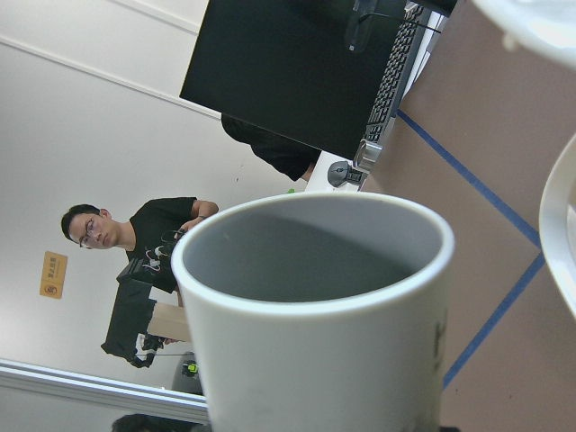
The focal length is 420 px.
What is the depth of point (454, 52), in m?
0.577
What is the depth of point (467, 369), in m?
0.391
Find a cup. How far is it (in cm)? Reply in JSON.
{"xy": [315, 292], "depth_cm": 14.8}
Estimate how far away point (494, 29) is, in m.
0.502
